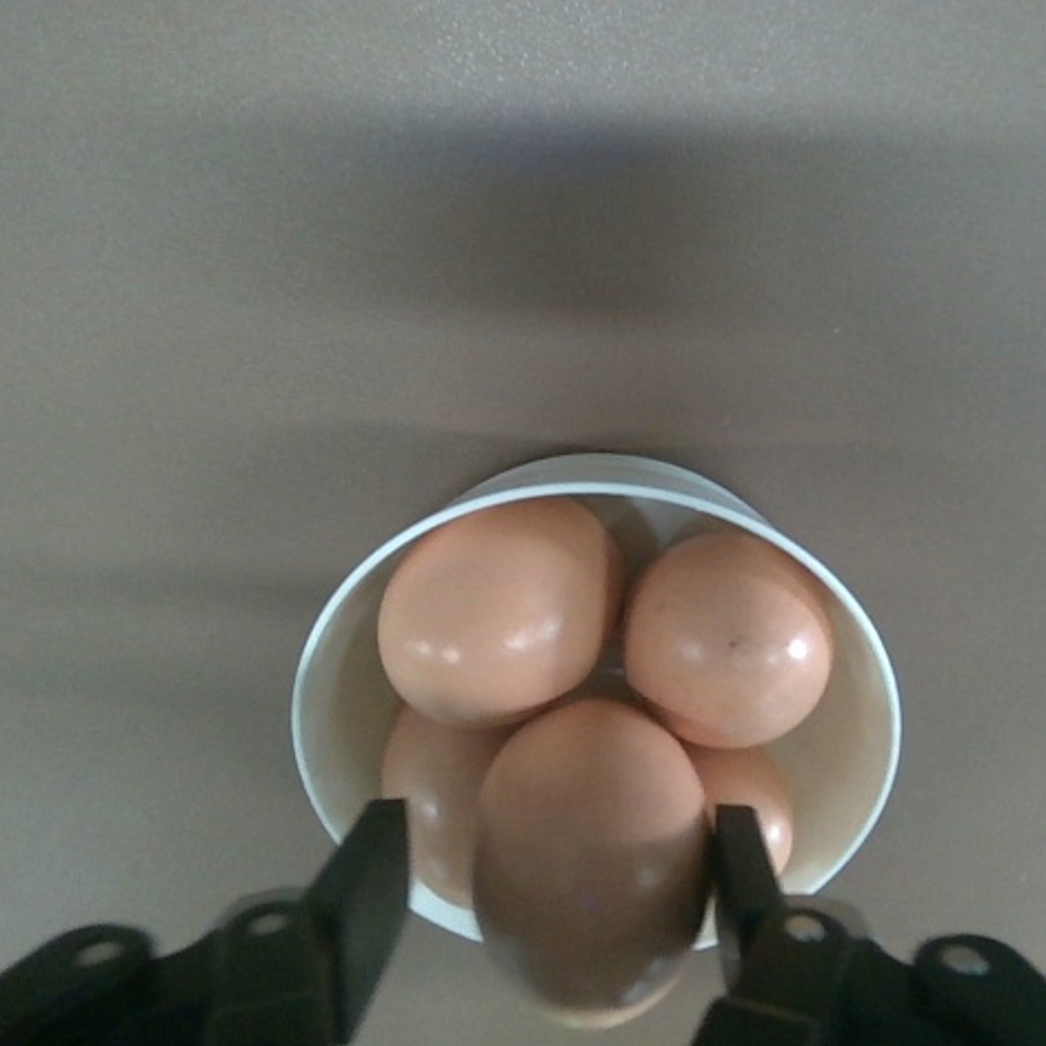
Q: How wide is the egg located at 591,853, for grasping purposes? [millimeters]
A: about 38 mm
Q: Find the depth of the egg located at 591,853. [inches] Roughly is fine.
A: about 5 in
